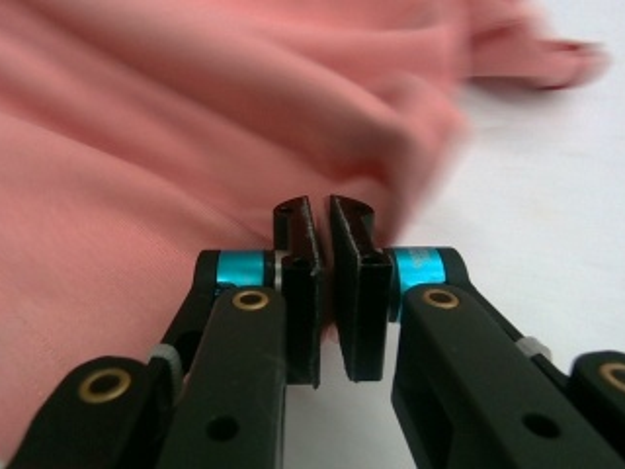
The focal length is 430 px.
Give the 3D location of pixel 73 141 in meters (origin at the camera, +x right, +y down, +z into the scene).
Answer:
(-0.073, -0.028, 0.123)

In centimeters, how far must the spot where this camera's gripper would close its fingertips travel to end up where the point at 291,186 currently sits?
2.2

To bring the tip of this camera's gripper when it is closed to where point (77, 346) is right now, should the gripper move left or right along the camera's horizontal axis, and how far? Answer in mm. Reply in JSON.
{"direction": "left", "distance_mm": 52}

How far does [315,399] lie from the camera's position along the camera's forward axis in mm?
105

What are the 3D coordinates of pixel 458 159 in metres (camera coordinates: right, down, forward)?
(0.049, -0.026, 0.148)

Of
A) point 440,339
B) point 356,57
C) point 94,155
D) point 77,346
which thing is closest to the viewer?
point 440,339

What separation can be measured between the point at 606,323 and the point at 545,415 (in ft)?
0.305

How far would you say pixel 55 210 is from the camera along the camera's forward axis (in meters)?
0.110

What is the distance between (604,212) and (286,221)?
11.2cm

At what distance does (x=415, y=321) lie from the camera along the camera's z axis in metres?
0.068

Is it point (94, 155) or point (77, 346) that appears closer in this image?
point (77, 346)

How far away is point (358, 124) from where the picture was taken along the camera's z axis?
123 mm

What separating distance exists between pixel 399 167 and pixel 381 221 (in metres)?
0.017

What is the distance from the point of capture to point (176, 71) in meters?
0.135

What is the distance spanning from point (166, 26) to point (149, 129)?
0.039m

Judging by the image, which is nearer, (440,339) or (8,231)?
(440,339)

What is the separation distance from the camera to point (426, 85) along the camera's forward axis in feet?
0.497

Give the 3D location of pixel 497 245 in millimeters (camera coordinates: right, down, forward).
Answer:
(56, 3, 133)

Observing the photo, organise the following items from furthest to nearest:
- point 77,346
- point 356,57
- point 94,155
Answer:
point 356,57 > point 94,155 > point 77,346

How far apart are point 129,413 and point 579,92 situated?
0.633 feet

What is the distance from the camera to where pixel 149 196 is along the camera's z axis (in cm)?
11.2

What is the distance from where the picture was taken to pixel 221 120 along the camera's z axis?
0.425 feet

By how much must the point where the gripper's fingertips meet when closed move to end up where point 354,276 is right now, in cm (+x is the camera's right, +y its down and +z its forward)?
(0.8, 0.1, -3.4)

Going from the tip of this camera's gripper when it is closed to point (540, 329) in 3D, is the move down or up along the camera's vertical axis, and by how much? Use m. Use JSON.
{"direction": "down", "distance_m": 0.020}

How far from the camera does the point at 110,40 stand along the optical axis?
14.2cm

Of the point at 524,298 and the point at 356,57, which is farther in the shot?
the point at 356,57

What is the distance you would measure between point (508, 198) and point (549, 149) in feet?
0.099
